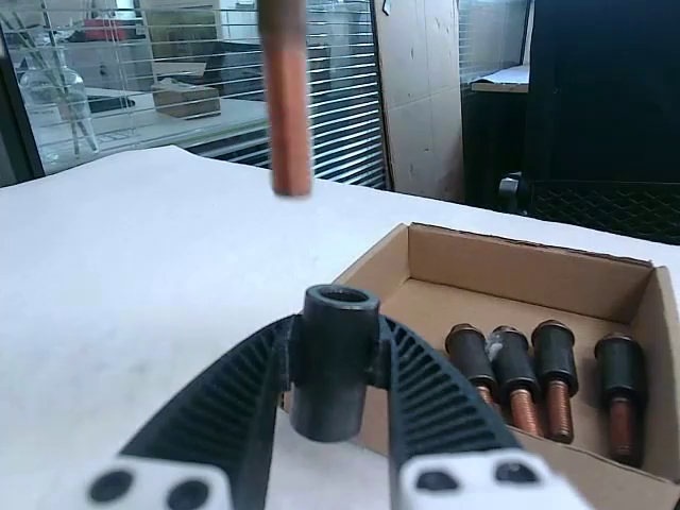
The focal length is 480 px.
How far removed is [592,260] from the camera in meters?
0.270

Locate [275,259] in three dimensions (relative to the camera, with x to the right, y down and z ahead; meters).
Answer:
(-0.061, 0.004, 0.391)

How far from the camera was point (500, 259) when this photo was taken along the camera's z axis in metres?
0.296

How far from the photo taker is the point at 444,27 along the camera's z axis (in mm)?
1240

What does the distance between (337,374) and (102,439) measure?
0.157 meters

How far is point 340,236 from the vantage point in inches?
17.02

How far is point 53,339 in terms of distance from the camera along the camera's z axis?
0.290 metres

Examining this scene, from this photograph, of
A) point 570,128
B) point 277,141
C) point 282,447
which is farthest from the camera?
point 570,128

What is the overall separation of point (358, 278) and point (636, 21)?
54.5cm

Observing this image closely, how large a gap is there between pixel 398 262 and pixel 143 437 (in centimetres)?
24.1

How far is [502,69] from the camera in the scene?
1686 millimetres

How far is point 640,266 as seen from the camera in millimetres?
259

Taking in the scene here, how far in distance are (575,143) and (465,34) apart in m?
0.870

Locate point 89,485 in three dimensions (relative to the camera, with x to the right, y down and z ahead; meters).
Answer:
(-0.038, 0.034, 0.070)

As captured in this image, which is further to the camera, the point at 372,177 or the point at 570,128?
the point at 372,177

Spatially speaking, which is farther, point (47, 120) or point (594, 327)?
point (47, 120)

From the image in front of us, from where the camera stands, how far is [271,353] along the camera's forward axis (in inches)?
4.32
